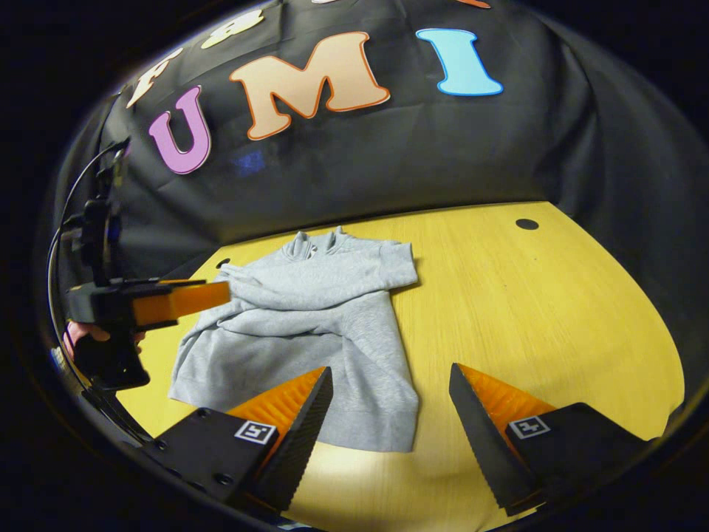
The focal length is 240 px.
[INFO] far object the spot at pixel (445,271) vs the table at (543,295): the spot at pixel (445,271)
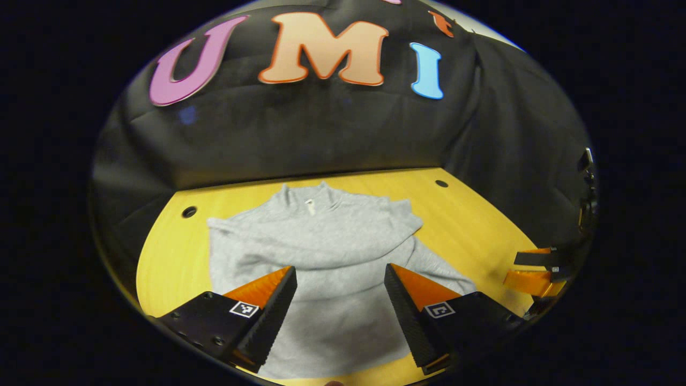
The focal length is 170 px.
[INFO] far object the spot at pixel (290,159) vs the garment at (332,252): the spot at pixel (290,159)
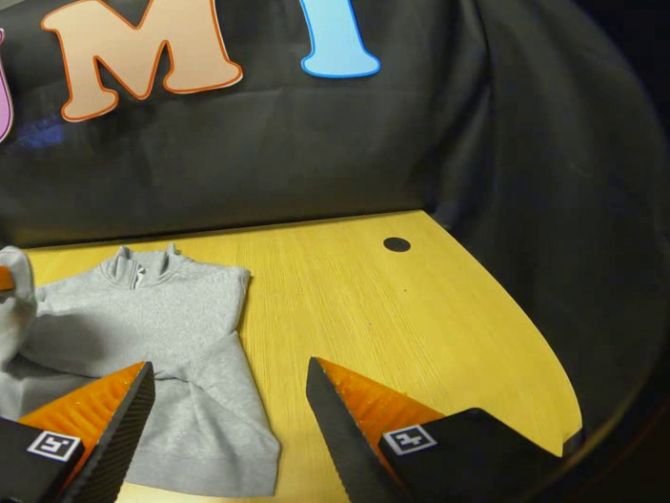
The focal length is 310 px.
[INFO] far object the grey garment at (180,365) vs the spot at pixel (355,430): the grey garment at (180,365)
